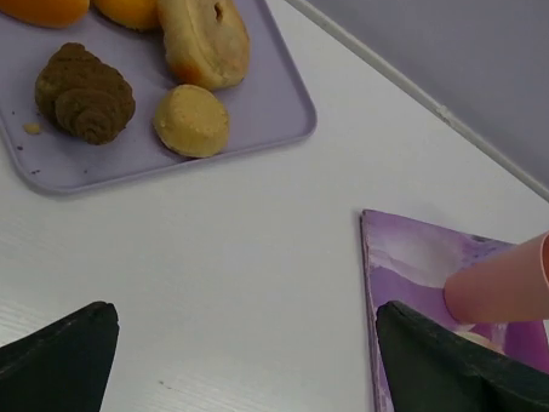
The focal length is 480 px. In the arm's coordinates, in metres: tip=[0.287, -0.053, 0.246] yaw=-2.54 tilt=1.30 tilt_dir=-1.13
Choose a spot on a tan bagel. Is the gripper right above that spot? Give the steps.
Tan bagel: pixel (204, 24)
Going straight down, the gripper lands at: (98, 385)
Gap right in the picture ~ 0.037 m
Gap up in the picture ~ 0.289 m
Picture right, in the arm's axes = (cos(yaw), sin(yaw)) = (cos(-2.54), sin(-2.54)) = (-0.824, -0.566)
Picture up, in the arm's axes = (-sin(yaw), cos(yaw)) = (0.566, -0.824)
Move = gap right * picture right + gap up * picture up = 0.037 * (-0.824, -0.566) + 0.289 * (0.566, -0.824) = (0.133, -0.259) m
New position = tip + move = (0.287, -0.053) + (0.133, -0.259) = (0.420, -0.312) m
Length of the move = sqrt(0.133**2 + (-0.259)**2) = 0.291 m
Lined up (within 0.02 m)? 0.291 >= 0.02, so no
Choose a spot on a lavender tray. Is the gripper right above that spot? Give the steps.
Lavender tray: pixel (268, 113)
Going straight down, the gripper lands at: (98, 385)
Gap right in the picture ~ 0.134 m
Gap up in the picture ~ 0.276 m
Picture right, in the arm's axes = (cos(yaw), sin(yaw)) = (cos(-2.54), sin(-2.54)) = (-0.824, -0.566)
Picture up, in the arm's axes = (-sin(yaw), cos(yaw)) = (0.566, -0.824)
Move = gap right * picture right + gap up * picture up = 0.134 * (-0.824, -0.566) + 0.276 * (0.566, -0.824) = (0.046, -0.303) m
New position = tip + move = (0.287, -0.053) + (0.046, -0.303) = (0.333, -0.356) m
Length of the move = sqrt(0.046**2 + (-0.303)**2) = 0.306 m
Lined up (within 0.02 m)? 0.306 >= 0.02, so no
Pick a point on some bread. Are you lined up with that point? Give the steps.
Bread: pixel (86, 95)
Going straight down, the gripper lands at: (98, 385)
Gap right in the picture ~ -0.044 m
Gap up in the picture ~ 0.190 m
Picture right, in the arm's axes = (cos(yaw), sin(yaw)) = (cos(-2.54), sin(-2.54)) = (-0.824, -0.566)
Picture up, in the arm's axes = (-sin(yaw), cos(yaw)) = (0.566, -0.824)
Move = gap right * picture right + gap up * picture up = -0.044 * (-0.824, -0.566) + 0.190 * (0.566, -0.824) = (0.144, -0.132) m
New position = tip + move = (0.287, -0.053) + (0.144, -0.132) = (0.431, -0.185) m
Length of the move = sqrt(0.144**2 + (-0.132)**2) = 0.195 m
Lined up (within 0.02 m)? 0.195 >= 0.02, so no
